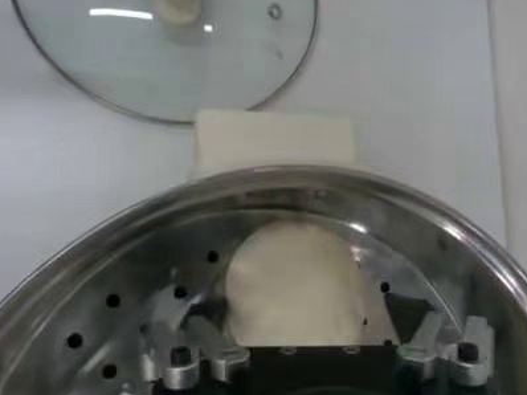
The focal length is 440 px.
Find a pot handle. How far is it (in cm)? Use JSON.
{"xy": [270, 143], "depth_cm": 20.9}
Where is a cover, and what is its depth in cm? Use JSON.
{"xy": [160, 20], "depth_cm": 40.6}
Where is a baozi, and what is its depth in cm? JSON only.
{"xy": [293, 285], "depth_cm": 22.8}
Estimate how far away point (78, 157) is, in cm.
36.5
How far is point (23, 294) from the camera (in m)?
0.147
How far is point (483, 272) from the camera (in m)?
0.233
